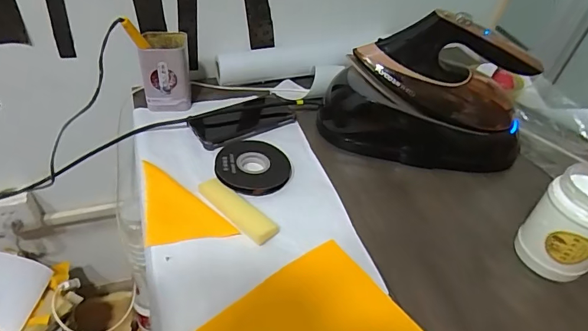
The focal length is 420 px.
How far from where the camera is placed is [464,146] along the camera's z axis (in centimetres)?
62.5

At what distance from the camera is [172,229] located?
0.534 m

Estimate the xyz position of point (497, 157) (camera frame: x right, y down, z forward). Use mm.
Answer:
(296, -12, 639)

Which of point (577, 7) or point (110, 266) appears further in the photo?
point (110, 266)

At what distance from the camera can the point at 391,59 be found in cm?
63.2

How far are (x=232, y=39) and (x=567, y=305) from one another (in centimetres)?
72.6

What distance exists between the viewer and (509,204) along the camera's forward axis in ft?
1.996

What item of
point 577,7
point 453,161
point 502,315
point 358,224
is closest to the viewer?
point 502,315

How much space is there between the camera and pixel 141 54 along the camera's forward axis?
63.9 centimetres

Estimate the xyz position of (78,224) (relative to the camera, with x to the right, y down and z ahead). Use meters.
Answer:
(-0.491, 0.133, 0.934)

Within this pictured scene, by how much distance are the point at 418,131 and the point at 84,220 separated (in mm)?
747

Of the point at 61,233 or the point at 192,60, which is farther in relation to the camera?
the point at 61,233

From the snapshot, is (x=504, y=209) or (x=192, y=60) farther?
(x=192, y=60)

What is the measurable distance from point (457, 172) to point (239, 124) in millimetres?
339

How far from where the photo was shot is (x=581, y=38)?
28.61 inches

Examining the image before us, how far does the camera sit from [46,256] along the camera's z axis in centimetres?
99.4

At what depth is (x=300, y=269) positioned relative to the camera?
1.602ft

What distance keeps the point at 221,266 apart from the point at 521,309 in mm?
340

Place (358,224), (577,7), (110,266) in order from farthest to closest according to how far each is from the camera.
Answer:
(110,266) → (577,7) → (358,224)

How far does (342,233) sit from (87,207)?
647 mm

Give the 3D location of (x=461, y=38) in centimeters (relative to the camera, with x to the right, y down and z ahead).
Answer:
(22.2, -17.0, 57.3)

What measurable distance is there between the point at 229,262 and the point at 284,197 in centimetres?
13.1

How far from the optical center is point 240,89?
0.758 m
